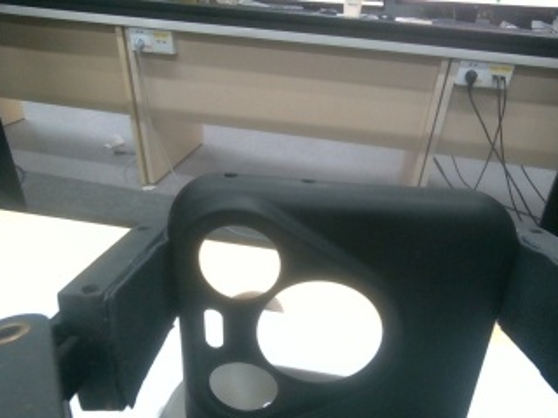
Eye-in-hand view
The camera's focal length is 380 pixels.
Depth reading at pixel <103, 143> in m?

2.05 m.

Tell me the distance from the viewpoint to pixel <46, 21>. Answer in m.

1.46 m.

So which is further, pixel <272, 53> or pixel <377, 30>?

Pixel <272, 53>.

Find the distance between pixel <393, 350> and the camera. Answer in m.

0.09 m.

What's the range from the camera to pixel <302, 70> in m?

1.39 m.

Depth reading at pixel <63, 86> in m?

1.60 m.

